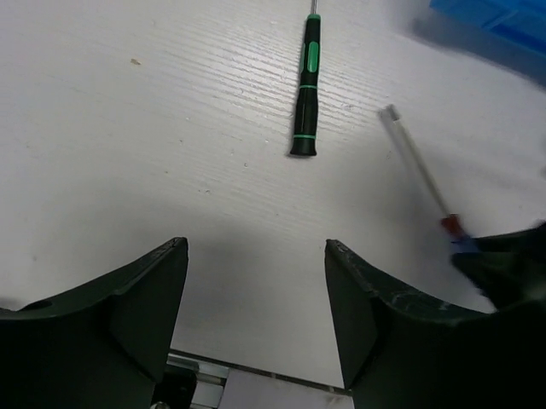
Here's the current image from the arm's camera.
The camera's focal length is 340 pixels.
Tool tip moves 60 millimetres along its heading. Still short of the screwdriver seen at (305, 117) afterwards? Yes
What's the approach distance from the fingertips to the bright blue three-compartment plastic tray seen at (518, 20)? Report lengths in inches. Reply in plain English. Ignoring sideways offset, the bright blue three-compartment plastic tray seen at (518, 20) is ahead of the fingertips along the tool axis by 6 inches.
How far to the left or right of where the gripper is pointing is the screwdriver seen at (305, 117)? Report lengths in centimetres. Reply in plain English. I need to move sideways to line up with the screwdriver seen at (305, 117), and the move is 3 centimetres to the right.
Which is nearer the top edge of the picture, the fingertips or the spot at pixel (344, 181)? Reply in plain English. The spot at pixel (344, 181) is nearer the top of the picture than the fingertips.
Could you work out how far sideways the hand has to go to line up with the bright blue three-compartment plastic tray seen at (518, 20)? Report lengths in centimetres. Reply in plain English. The left/right gap between the gripper fingers and the bright blue three-compartment plastic tray seen at (518, 20) measures 16 centimetres to the right.
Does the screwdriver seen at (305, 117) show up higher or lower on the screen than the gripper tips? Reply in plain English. In the photo, the screwdriver seen at (305, 117) appears higher than the gripper tips.
